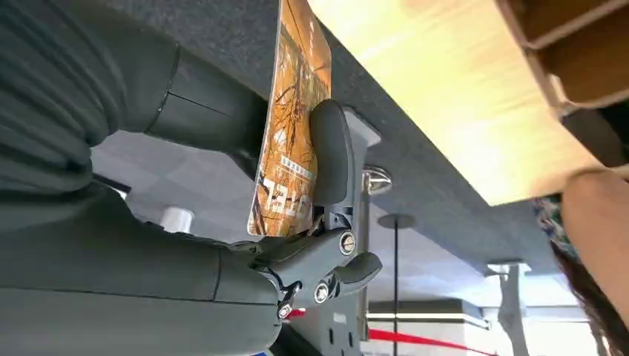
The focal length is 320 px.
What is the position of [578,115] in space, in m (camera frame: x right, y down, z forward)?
(0.260, -0.064, 0.314)

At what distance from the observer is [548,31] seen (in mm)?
128

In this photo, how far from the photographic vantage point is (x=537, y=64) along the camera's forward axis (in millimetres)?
142

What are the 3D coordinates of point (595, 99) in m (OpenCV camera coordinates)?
(0.115, -0.033, 0.130)

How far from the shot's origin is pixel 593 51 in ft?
0.46

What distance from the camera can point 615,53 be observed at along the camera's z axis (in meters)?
0.13

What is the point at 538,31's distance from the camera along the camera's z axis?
0.13m

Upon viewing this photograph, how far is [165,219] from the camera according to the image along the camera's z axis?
10.211 ft

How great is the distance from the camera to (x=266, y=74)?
1425 mm

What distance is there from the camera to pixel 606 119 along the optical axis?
321 mm
